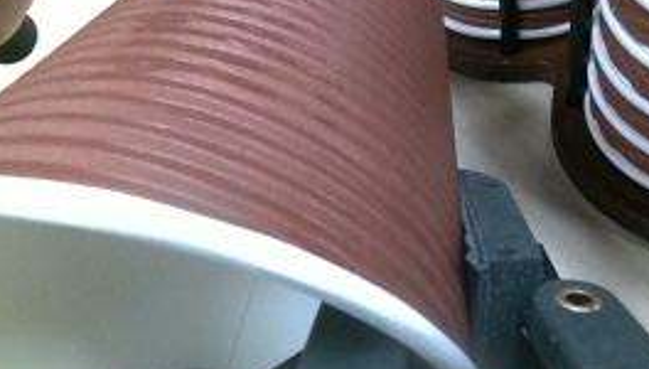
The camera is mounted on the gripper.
Point (517,57) appears at a camera distance of 7.9 inches.
Point (628,40) sits 5.0 inches from the camera.
In the real scene, point (490,45) and point (495,163) are separated by 2.1 inches, point to point.
From the viewpoint of this photo, point (537,136) is 7.5 inches away.
Going straight from point (544,166) to point (628,40) covers 2.5 inches.
From the lens, point (544,166) is about 7.2 inches away.
